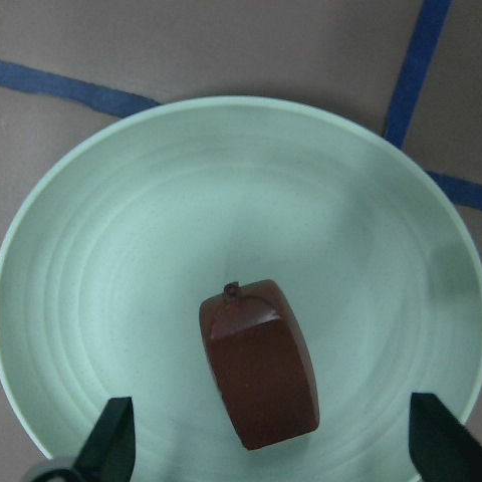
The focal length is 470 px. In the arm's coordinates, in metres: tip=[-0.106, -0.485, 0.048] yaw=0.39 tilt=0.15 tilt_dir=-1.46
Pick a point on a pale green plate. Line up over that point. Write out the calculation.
Pale green plate: pixel (195, 196)
Going straight down, the gripper lands at: (268, 398)
Offset right in the image ≈ -0.029 m
Offset up in the image ≈ 0.067 m
Image right, in the arm's axes = (cos(yaw), sin(yaw)) = (cos(0.39), sin(0.39)) = (0.925, 0.380)
Image up, in the arm's axes = (-sin(yaw), cos(yaw)) = (-0.380, 0.925)
Move = offset right * image right + offset up * image up = -0.029 * (0.925, 0.380) + 0.067 * (-0.380, 0.925) = (-0.052, 0.051) m
Target = tip + move = (-0.106, -0.485) + (-0.052, 0.051) = (-0.158, -0.434) m
Length of the move = sqrt((-0.052)^2 + 0.051^2) = 0.073 m
Lined up to begin with (within 0.02 m)? 0.073 >= 0.02, so no
